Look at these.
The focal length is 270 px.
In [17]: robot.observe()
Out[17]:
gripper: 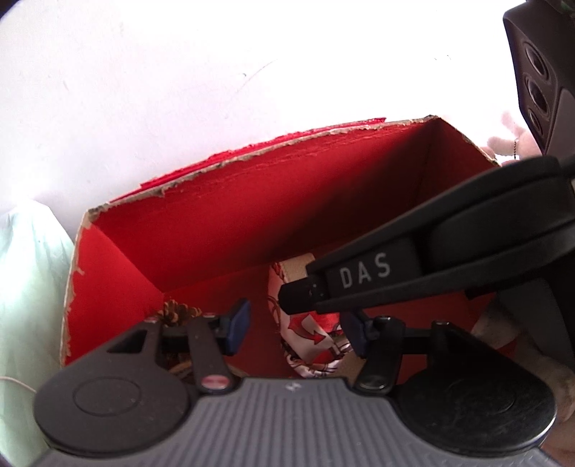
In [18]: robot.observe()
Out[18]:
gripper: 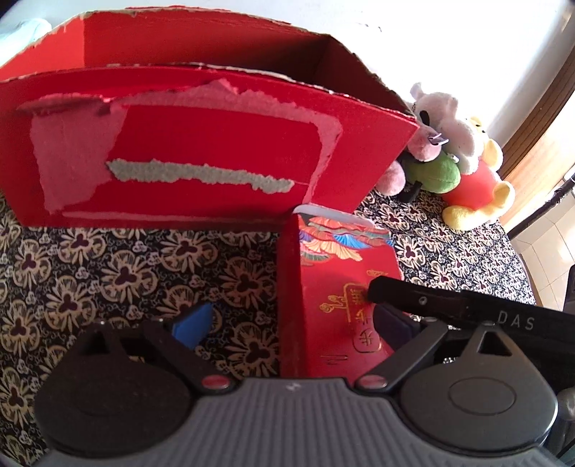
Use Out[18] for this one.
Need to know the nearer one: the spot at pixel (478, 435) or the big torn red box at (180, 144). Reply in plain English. That's the spot at pixel (478, 435).
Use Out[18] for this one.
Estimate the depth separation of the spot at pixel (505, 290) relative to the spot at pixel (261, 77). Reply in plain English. Looks like 22.2 centimeters.
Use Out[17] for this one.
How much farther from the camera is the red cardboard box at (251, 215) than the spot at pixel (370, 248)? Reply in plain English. 14.4 centimeters behind.
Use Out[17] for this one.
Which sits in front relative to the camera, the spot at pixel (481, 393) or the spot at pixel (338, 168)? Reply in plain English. The spot at pixel (481, 393) is closer to the camera.
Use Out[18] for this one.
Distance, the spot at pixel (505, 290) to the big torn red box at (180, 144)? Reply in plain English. Straight line: 46.6 centimeters.
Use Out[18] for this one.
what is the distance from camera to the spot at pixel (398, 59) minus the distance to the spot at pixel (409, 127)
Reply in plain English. By about 21.2 centimeters.
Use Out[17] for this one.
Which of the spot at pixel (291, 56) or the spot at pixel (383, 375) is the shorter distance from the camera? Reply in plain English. The spot at pixel (383, 375) is nearer the lens.
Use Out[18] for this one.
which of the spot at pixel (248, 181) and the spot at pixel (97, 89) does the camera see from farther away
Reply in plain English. The spot at pixel (248, 181), I'd say.
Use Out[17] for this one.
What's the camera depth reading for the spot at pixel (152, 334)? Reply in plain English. About 8.3 centimeters from the camera.
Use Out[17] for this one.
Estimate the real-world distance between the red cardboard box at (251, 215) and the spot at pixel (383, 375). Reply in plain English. I'd say 17.3 centimeters.
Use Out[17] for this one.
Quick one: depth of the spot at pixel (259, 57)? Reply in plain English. It's 22.1 centimeters away.
